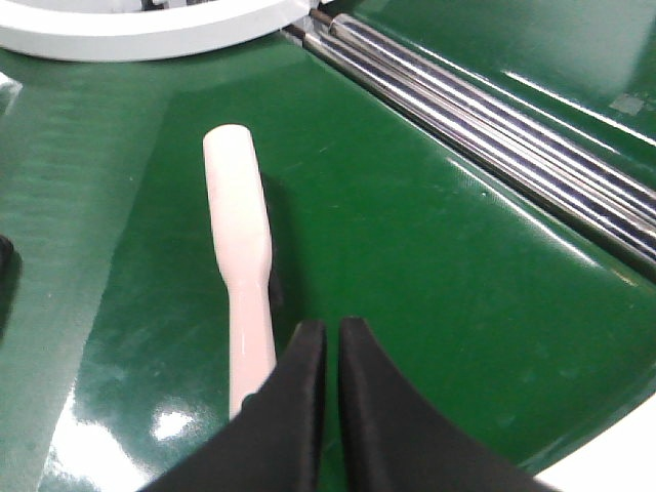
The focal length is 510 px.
If I'm looking through this camera, how far away is the broom at <241, 231>?
=> Approximately 0.325 meters.
Tell me the distance from the camera to the spot at pixel <447, 154>.
=> Approximately 0.451 meters.
How far into the scene is the spot at pixel <37, 164>, counting from the camera?
=> Approximately 0.455 meters.
What distance separates the spot at pixel <486, 187> from the camera?
=> Approximately 0.424 meters.
If I'm looking through this camera, how far away is the spot at pixel <566, 475>?
=> Approximately 0.249 meters.
Please tell me the depth of the spot at pixel <375, 360> as seen from the camera.
=> Approximately 0.095 meters.
Going by depth from the camera, is the spot at pixel <585, 377> the nearer one relative to the spot at pixel <578, 140>? Yes or no?
=> Yes.
what's the real distance the broom at <241, 231> to the spot at pixel <585, 377>
=> Approximately 0.236 meters.
